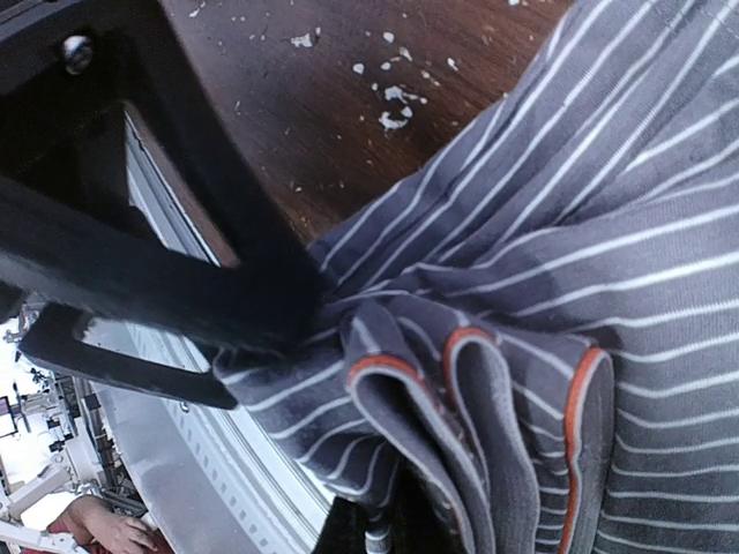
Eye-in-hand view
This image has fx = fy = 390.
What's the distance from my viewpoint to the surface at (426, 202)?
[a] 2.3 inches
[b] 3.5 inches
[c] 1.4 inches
b
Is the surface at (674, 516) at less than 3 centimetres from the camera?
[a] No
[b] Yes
a
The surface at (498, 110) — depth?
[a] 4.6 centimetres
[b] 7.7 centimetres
b
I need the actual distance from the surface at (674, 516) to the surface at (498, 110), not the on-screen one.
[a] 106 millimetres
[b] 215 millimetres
a
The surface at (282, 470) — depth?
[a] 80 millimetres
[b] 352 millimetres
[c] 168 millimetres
c
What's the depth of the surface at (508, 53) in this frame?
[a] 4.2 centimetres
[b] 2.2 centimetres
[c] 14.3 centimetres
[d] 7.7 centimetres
d
